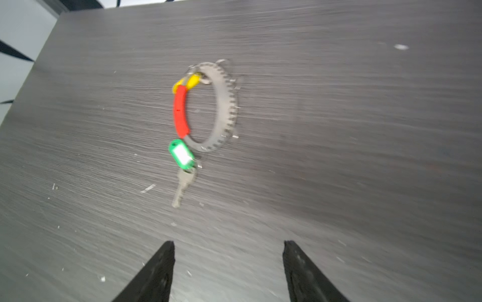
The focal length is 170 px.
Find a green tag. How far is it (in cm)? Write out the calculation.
Position in the image: (181, 155)
Endpoints: (173, 140), (191, 169)
Apparent span = √((191 − 173)² + (169 − 140)²) = 34 px
Real span ≈ 5.0 cm
Depth = focal length × real span ÷ apparent span = 170 × 5.0 ÷ 34 = 25.0 cm
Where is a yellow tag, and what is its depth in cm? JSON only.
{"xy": [193, 79], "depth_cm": 26.4}
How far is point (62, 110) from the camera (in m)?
0.332
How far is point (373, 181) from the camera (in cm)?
17.1
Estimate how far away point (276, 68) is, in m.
0.237
